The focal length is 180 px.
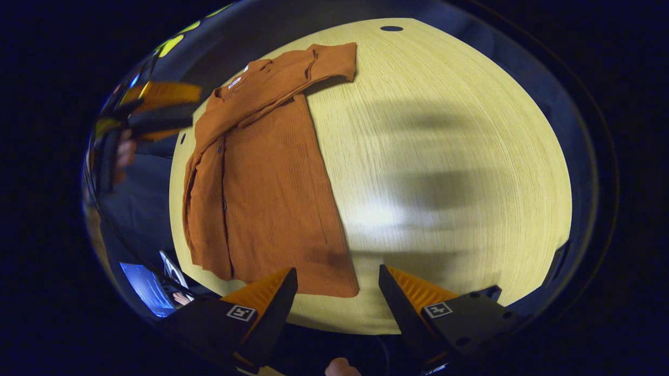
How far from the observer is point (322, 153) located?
0.215 meters

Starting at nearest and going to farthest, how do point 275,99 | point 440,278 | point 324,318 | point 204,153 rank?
point 440,278 → point 324,318 → point 275,99 → point 204,153

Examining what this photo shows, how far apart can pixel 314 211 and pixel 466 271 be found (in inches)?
7.73

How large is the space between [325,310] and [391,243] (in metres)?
0.147

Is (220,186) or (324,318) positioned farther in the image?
(220,186)

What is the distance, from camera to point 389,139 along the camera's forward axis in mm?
183

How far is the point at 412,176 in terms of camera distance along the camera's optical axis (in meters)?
0.169

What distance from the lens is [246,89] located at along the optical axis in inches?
12.51

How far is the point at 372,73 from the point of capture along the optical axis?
20.4cm

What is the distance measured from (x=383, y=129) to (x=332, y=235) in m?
0.152

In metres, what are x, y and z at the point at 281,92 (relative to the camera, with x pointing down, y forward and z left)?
(-0.181, 0.237, 0.088)

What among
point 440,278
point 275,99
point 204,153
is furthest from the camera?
point 204,153

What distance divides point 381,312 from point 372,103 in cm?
30.2

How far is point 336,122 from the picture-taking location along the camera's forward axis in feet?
0.702

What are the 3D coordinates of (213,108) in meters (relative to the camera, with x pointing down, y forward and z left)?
(-0.287, 0.386, 0.377)

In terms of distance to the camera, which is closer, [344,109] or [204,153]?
[344,109]

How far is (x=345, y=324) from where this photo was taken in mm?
168

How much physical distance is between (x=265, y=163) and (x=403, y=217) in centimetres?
20.5

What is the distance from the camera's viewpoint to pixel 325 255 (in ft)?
0.617

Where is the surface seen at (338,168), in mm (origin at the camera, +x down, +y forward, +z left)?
(-25, 203, -5)

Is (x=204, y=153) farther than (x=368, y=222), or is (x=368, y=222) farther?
(x=204, y=153)

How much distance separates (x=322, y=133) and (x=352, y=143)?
4.8 cm

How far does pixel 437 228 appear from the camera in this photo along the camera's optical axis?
5.93 inches
